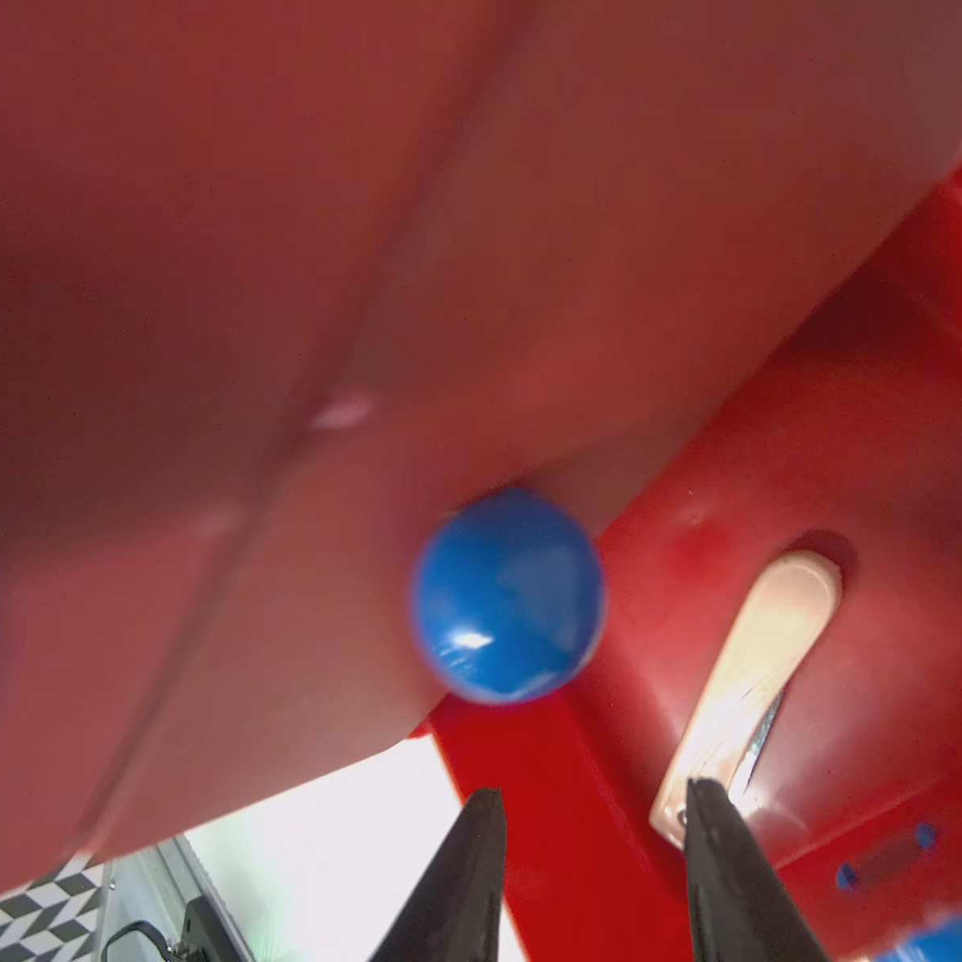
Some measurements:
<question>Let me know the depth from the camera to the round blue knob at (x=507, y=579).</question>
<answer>7.7 centimeters</answer>
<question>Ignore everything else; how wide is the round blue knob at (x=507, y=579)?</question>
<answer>3.0 centimeters</answer>
